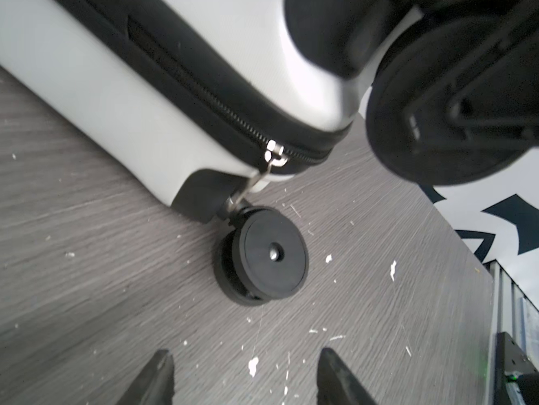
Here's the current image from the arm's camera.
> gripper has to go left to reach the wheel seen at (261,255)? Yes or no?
No.
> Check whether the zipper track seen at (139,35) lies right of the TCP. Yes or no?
No.
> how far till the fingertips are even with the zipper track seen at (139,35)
About 7.4 cm along the axis.
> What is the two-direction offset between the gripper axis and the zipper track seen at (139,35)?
It's 4.1 cm to the left and 9.8 cm up.
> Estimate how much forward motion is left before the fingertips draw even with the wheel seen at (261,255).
It's 8.1 cm.
